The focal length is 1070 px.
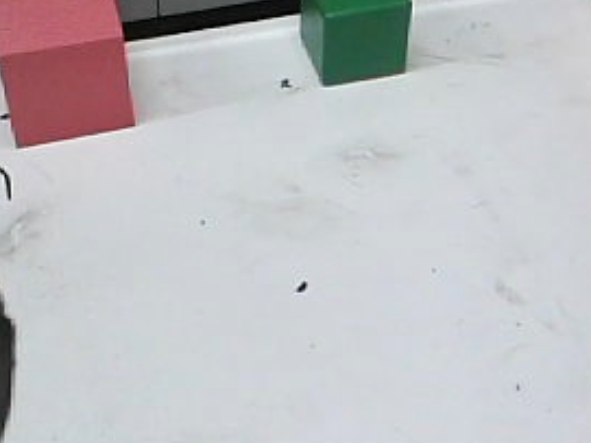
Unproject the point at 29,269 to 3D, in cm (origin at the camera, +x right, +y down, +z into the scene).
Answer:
(-11.9, 2.1, 49.3)

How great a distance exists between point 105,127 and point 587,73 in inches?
10.40

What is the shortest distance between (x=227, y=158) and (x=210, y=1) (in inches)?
4.42

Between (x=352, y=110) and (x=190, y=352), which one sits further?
(x=352, y=110)

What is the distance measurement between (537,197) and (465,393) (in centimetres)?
11.9

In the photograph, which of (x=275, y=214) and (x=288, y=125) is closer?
(x=275, y=214)

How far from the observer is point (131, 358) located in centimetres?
46.2

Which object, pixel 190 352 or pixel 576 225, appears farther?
pixel 576 225

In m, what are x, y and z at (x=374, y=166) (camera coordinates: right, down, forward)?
(0.039, -0.027, 0.537)

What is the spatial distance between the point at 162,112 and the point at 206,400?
0.175 m

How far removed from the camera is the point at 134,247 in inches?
19.78

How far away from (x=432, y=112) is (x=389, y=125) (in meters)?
0.026

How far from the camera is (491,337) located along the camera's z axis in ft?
1.542

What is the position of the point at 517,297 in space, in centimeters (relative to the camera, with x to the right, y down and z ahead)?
(10.0, 3.4, 48.4)

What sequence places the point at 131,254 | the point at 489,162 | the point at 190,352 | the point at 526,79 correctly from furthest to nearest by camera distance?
the point at 526,79
the point at 489,162
the point at 131,254
the point at 190,352

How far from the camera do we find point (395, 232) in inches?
20.05

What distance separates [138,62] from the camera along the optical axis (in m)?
0.590

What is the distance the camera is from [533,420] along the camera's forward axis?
44.4 cm

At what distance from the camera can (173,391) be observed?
45.2 centimetres

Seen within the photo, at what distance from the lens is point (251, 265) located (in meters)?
0.496

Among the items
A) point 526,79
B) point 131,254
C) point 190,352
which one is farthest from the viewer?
point 526,79

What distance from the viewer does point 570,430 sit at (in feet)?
1.446

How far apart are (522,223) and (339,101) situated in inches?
4.77
